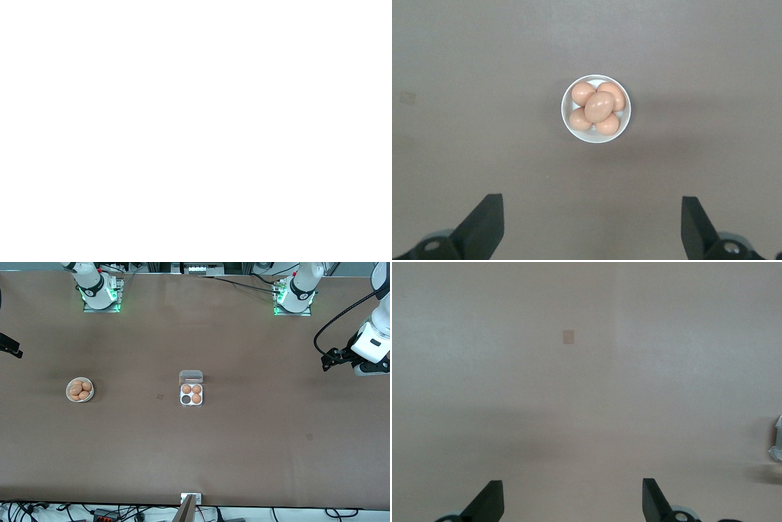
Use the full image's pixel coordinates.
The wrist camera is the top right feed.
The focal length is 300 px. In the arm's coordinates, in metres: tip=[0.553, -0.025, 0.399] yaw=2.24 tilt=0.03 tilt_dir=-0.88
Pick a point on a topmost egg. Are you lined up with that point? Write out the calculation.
Topmost egg: at (599, 105)
Going straight down, the gripper lands at: (612, 104)
Error right in the image ~ -0.021 m
Error up in the image ~ -0.001 m
Image right, in the arm's axes = (cos(yaw), sin(yaw)) = (cos(2.24), sin(2.24)) = (-0.620, 0.784)
Image up, in the arm's axes = (-sin(yaw), cos(yaw)) = (-0.784, -0.620)
Move = error right * image right + error up * image up = -0.021 * (-0.620, 0.784) + (-0.001) * (-0.784, -0.620) = (0.014, -0.016) m
Goal = tip + move = (0.553, -0.025) + (0.014, -0.016) = (0.567, -0.041) m
Distance to move = sqrt(0.014**2 + (-0.016)**2) = 0.021 m
Lined up (within 0.02 m)? 0.021 >= 0.02, so no
